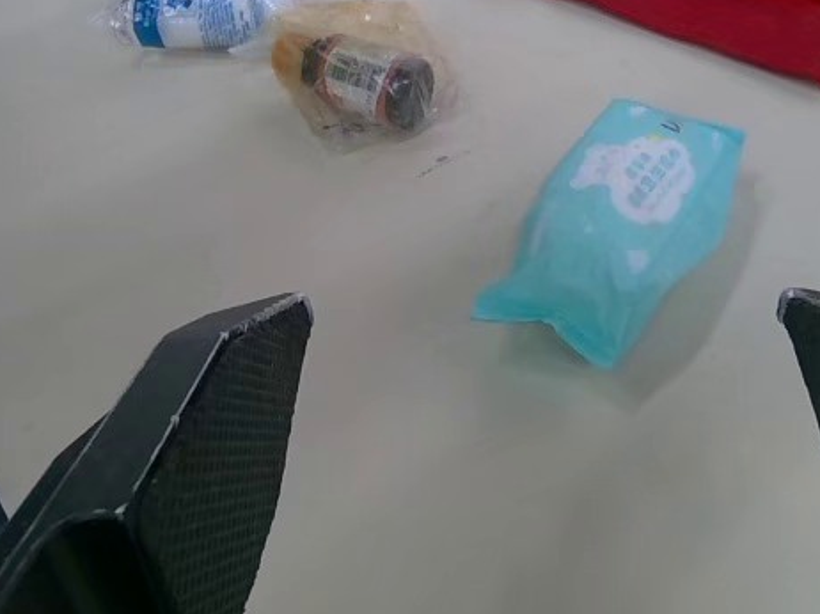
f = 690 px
Q: Is the teal packet small enough across to fit a 99 millimeters opening? Answer yes or no.
A: Yes
